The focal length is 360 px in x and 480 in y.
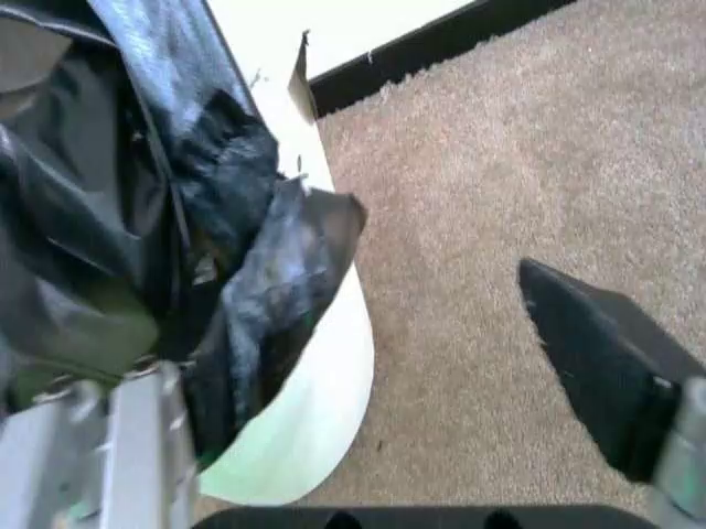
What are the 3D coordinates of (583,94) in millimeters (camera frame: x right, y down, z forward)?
(286, -159, 440)

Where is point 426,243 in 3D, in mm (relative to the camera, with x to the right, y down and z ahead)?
(86, -19, 415)

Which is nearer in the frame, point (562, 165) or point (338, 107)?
point (562, 165)

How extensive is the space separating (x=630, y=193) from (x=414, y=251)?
0.224 meters

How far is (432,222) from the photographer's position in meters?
0.426

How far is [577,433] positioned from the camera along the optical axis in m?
0.288

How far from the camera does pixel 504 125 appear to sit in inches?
18.01

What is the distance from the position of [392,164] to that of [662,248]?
0.295 metres

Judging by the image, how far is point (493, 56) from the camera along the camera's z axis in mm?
520

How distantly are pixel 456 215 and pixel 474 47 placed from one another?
0.802 feet

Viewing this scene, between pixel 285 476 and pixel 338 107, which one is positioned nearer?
pixel 285 476

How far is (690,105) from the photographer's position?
0.386 meters

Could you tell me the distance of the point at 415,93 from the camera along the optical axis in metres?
0.536

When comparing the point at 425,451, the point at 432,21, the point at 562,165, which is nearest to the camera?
the point at 425,451

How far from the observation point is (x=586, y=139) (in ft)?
1.342

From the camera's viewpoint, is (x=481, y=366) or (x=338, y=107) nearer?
(x=481, y=366)

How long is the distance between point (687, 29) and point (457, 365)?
430mm

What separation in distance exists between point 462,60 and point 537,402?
1.295 ft

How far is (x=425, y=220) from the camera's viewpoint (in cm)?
42.9

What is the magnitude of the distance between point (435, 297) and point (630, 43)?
0.363 m

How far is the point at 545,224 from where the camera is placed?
0.379 meters

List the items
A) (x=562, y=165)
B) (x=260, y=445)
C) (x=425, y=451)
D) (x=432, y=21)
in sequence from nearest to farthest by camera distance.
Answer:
(x=260, y=445) → (x=425, y=451) → (x=562, y=165) → (x=432, y=21)

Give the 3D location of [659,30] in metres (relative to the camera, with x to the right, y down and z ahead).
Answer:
(0.386, -0.221, 0.447)
